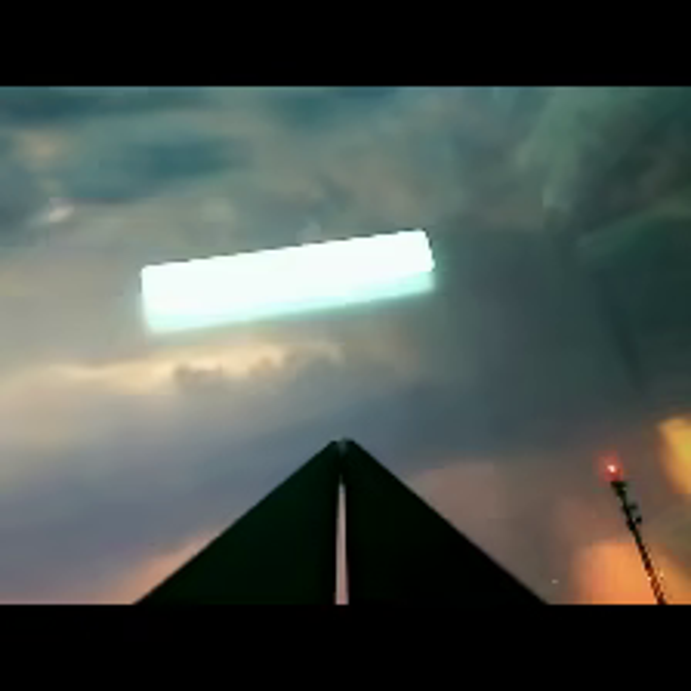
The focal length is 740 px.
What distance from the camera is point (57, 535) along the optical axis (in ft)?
1.531

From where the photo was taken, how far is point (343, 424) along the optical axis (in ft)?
1.761

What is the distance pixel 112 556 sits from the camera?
0.471 metres

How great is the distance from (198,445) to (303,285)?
0.475 ft

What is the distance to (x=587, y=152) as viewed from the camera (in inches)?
25.68

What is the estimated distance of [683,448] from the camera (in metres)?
0.599

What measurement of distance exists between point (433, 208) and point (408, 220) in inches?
1.02

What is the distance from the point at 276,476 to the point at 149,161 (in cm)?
25.0

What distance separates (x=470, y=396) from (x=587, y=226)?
19.5 cm

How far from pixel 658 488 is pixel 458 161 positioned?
0.309 meters

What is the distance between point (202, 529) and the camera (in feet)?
1.610

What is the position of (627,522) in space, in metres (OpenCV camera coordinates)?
(0.234, 0.127, 0.567)

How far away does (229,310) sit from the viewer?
0.536 m

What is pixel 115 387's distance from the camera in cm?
50.0

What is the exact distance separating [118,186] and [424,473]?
0.305 meters

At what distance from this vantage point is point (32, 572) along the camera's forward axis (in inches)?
18.01

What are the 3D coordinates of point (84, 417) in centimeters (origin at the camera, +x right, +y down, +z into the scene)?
(-15.7, 4.0, 49.0)

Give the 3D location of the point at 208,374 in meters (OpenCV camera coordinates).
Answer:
(-0.080, 0.012, 0.521)
